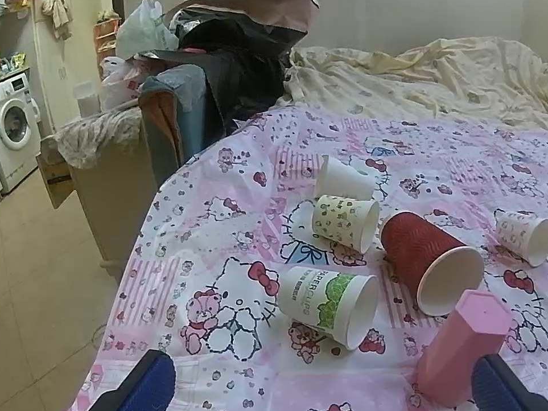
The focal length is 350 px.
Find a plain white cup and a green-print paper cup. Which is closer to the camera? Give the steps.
Plain white cup: at (343, 176), depth ~ 50.2 cm
Green-print paper cup: at (329, 305), depth ~ 30.4 cm
Comparison: 30.4 < 50.2
Closer to the camera: green-print paper cup
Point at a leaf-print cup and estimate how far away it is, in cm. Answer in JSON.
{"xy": [346, 222], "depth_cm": 41.8}
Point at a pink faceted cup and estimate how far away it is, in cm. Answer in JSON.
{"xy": [461, 349], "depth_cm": 24.6}
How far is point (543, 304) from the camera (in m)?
0.378
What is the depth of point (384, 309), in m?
0.373
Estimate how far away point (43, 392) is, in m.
0.757
